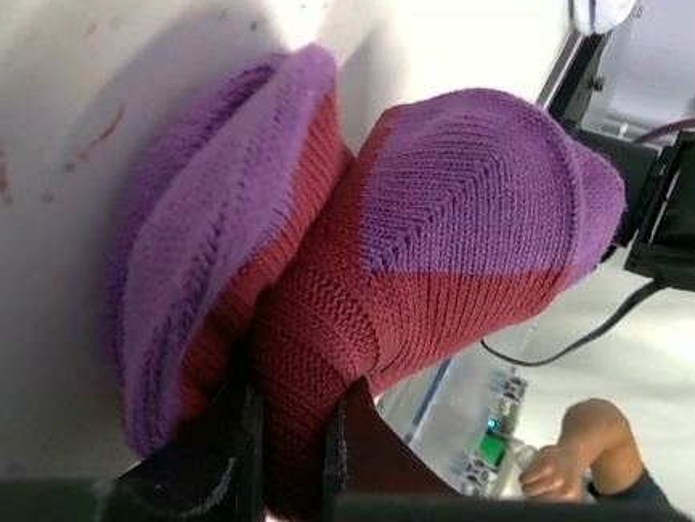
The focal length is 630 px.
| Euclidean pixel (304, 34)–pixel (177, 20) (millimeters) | 37 |
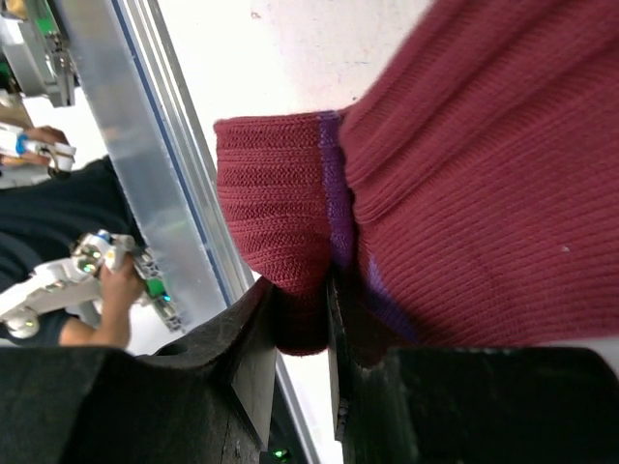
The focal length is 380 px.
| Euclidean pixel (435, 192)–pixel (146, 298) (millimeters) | 883 |
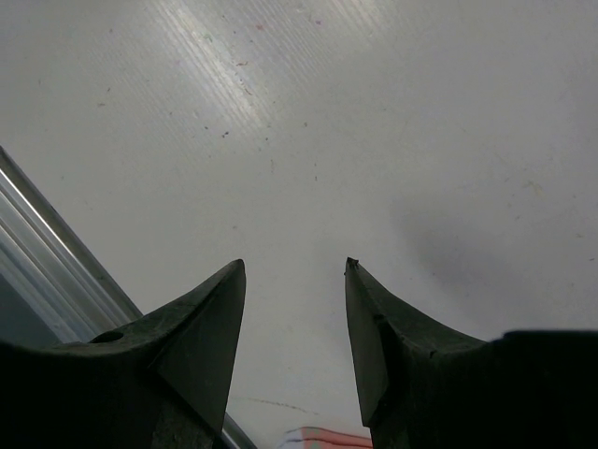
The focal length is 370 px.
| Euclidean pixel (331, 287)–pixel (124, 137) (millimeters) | 210 |
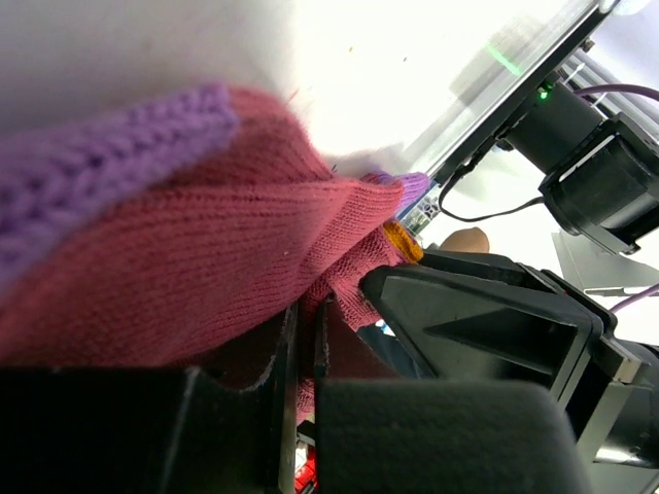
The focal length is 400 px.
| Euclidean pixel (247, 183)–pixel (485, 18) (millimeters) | 88 |
